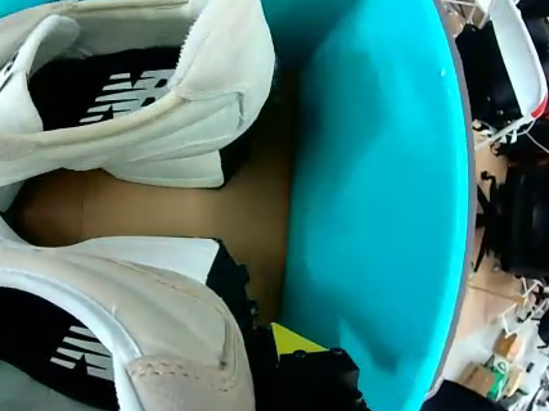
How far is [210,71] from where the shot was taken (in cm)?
7.2

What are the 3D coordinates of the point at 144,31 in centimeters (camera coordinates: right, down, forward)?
(-6.2, -8.9, 10.4)

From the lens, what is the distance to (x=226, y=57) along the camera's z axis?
0.072 meters

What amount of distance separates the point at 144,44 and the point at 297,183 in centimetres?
12.9

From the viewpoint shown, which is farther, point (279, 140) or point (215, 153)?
point (279, 140)

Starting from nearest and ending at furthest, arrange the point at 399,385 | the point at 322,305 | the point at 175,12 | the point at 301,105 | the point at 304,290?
1. the point at 399,385
2. the point at 175,12
3. the point at 322,305
4. the point at 304,290
5. the point at 301,105

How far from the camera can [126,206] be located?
0.160 m

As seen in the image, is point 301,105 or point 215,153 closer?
point 215,153

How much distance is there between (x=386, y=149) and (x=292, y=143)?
0.105 meters

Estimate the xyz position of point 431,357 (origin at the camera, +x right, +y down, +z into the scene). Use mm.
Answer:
(47, 43, 61)

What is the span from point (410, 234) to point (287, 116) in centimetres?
13.8

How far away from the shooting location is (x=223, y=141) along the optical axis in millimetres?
120

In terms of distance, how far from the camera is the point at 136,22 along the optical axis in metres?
0.096

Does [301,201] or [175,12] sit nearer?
[175,12]

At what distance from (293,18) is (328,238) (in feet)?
0.402

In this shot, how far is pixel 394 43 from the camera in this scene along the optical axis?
8.3 centimetres

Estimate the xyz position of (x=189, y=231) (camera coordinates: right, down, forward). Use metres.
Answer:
(-0.055, 0.017, 0.171)

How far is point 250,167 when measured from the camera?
183 mm

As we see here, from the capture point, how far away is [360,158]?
4.33 inches

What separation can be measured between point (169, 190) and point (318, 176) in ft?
0.310

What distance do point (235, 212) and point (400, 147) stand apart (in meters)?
0.120

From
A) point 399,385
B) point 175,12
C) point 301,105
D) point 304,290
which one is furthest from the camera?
point 301,105

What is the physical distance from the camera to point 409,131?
3.16 inches
